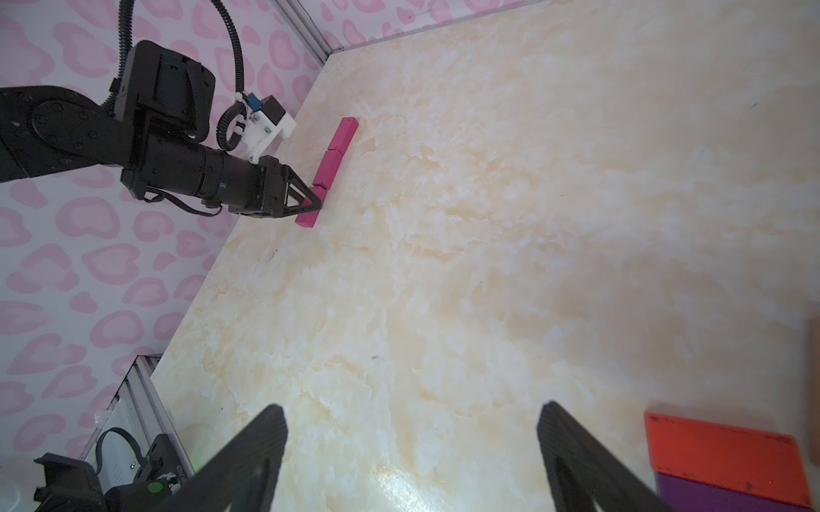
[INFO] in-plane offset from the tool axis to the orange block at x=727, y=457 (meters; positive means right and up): (0.178, -0.077)
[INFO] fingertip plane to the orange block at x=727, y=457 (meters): 0.035
